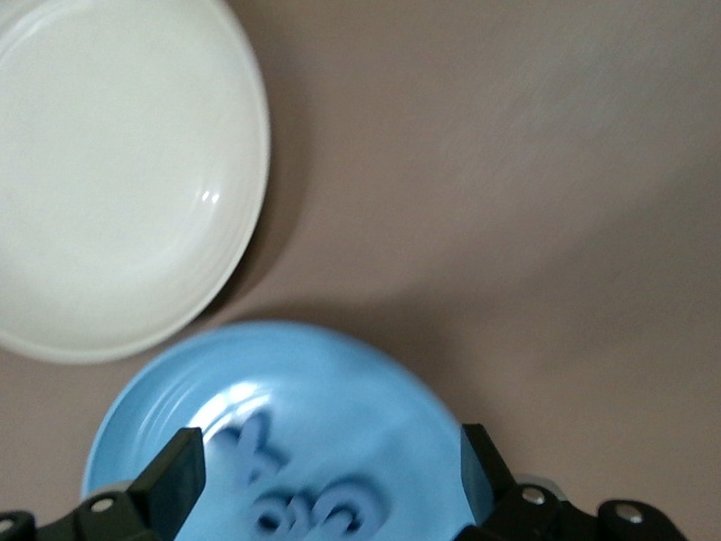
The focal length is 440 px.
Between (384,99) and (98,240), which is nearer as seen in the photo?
(384,99)

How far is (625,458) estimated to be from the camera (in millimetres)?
198

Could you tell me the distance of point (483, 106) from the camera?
0.645 ft

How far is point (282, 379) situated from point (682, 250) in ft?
0.631

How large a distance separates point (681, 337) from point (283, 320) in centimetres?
18.2

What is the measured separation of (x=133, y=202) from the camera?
0.754 ft

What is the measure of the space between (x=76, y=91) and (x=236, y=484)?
223 mm

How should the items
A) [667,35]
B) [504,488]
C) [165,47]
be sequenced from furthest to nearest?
[165,47] → [667,35] → [504,488]

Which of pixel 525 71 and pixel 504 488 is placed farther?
pixel 525 71

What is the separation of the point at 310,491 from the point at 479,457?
12.6cm

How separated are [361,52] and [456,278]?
0.115 m

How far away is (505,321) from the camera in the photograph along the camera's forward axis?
202 millimetres

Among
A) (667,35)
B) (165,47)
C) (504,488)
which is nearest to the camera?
(504,488)

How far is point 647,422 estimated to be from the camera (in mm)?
196

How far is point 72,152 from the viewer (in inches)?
9.15

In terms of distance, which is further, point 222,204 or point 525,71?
point 222,204

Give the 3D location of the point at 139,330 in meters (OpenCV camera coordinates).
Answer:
(-0.115, 0.030, 0.222)

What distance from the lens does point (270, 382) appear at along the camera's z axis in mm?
218

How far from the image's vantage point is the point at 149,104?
8.80 inches

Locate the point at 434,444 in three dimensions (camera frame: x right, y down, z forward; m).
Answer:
(0.034, 0.082, 0.207)

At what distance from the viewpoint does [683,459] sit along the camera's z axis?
7.67 inches

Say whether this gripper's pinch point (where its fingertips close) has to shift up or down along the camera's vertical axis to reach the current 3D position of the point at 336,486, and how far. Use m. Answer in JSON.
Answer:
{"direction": "down", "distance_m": 0.045}

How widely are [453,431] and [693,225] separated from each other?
0.458 feet

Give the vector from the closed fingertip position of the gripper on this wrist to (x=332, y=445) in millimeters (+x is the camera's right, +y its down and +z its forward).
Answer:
(-4, 26, 52)

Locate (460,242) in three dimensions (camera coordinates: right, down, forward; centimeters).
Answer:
(4.5, -1.4, 20.3)

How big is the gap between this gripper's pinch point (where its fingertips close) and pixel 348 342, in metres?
0.054

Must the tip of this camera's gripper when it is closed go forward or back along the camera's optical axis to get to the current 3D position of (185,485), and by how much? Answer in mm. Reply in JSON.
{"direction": "back", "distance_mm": 32}
